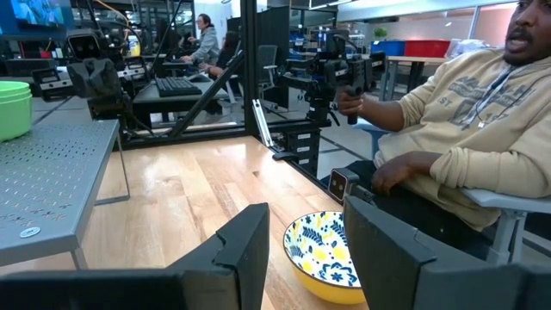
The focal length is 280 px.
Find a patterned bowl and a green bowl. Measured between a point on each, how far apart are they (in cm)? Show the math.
Patterned bowl: pixel (314, 238), depth ≈ 33.4 cm
Green bowl: pixel (15, 110), depth ≈ 33.3 cm
Gap across the image ≈ 39.1 cm
Depth gap = 33.4 - 33.3 = 0.1 cm
Total distance = √(gap across the image² + depth gap²) = √(39.1² + 0.1²) = 39.1 cm
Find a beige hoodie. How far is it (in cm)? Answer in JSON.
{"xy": [492, 140], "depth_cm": 52.5}
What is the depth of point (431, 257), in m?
0.060
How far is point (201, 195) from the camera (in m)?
0.489
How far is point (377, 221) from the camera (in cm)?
8.0
